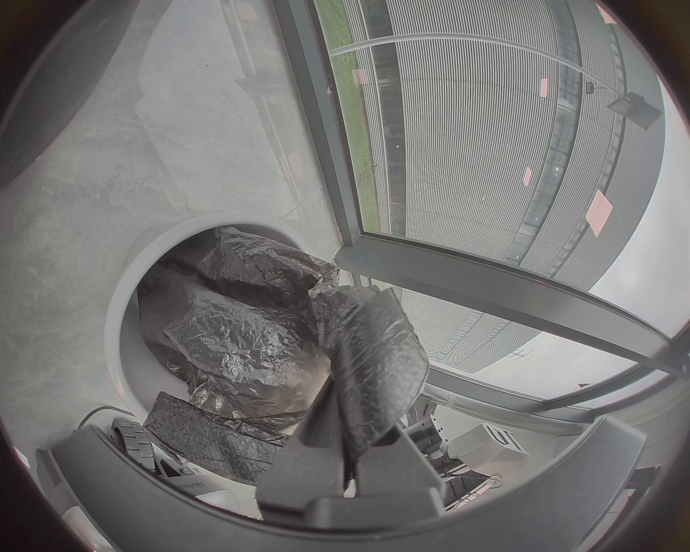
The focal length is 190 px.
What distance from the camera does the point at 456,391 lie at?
1510 mm

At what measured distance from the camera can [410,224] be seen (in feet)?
2.035

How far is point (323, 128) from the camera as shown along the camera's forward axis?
1.279ft

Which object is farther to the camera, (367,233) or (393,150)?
(367,233)

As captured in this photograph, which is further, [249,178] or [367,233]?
[367,233]

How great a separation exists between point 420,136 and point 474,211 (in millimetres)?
260

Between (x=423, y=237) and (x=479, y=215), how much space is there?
21.1 cm

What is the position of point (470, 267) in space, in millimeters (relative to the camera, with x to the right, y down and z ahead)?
(413, -31, 542)

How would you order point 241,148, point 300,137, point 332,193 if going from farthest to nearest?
point 332,193 > point 300,137 > point 241,148

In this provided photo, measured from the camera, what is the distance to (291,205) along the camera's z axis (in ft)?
1.466

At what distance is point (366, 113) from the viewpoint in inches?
15.41

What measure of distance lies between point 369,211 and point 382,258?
0.181 m

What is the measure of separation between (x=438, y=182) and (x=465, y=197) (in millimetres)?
88

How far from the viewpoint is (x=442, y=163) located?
41.1cm

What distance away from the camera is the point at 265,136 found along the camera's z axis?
310mm

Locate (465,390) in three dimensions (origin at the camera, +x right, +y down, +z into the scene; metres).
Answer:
(1.213, 1.143, 1.481)

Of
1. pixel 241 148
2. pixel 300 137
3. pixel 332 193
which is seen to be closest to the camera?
pixel 241 148

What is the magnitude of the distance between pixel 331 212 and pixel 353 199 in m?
0.093

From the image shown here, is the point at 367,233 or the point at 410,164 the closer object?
the point at 410,164

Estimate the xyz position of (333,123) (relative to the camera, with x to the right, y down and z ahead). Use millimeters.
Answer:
(-33, -413, 411)

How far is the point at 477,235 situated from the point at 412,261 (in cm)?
23.2

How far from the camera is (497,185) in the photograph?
0.368 metres

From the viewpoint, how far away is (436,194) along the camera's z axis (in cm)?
49.0
